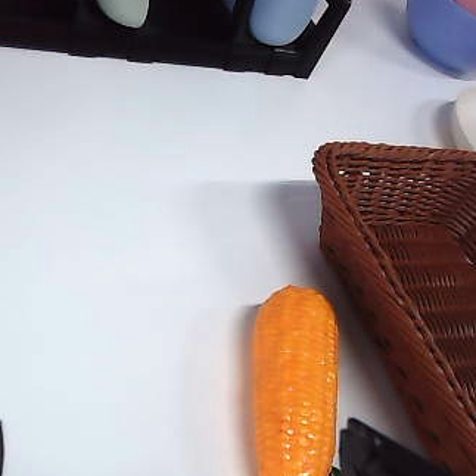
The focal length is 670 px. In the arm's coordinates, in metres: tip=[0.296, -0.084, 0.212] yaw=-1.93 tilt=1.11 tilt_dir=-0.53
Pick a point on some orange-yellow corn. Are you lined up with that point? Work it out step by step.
Orange-yellow corn: pixel (295, 329)
Where the gripper would land, going straight down: below the picture
Gap right in the picture ≈ 0.118 m
Gap up in the picture ≈ 0.168 m
Picture right, in the arm's axes = (cos(yaw), sin(yaw)) = (cos(-1.93), sin(-1.93)) = (-0.352, -0.936)
Picture up, in the arm's axes = (-sin(yaw), cos(yaw)) = (0.936, -0.352)
Move = gap right × picture right + gap up × picture up = 0.118 × (-0.352, -0.936) + 0.168 × (0.936, -0.352) = (0.116, -0.170) m
Target = tip + move = (0.296, -0.084) + (0.116, -0.170) = (0.412, -0.254) m
Length of the move = √(0.116² + (-0.170)²) = 0.206 m
Lined up (within 0.02 m)? 0.206 ≥ 0.02, so no
